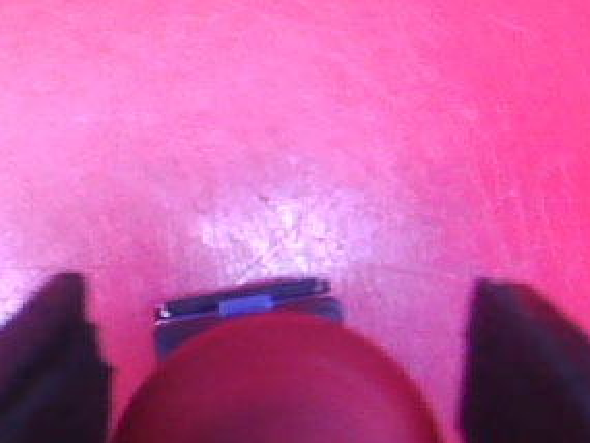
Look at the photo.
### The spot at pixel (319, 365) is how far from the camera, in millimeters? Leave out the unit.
112

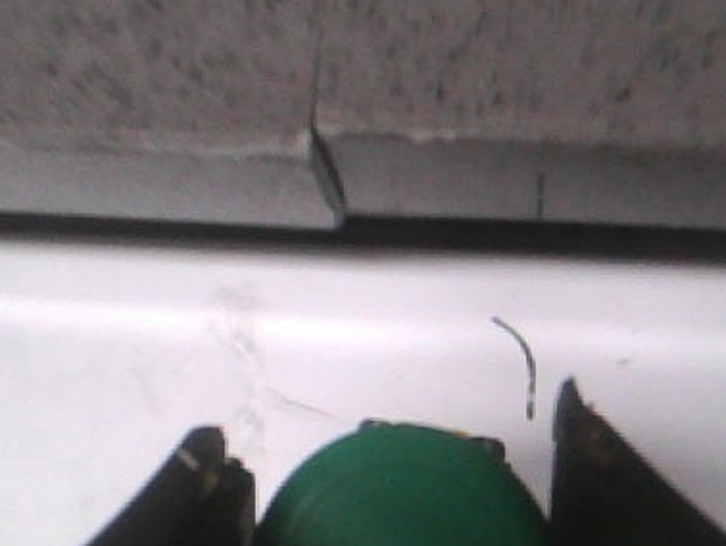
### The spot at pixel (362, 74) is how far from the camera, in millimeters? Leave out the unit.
166

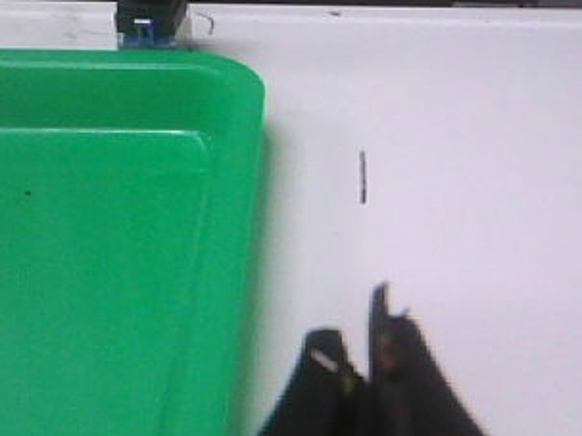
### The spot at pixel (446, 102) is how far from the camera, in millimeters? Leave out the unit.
445

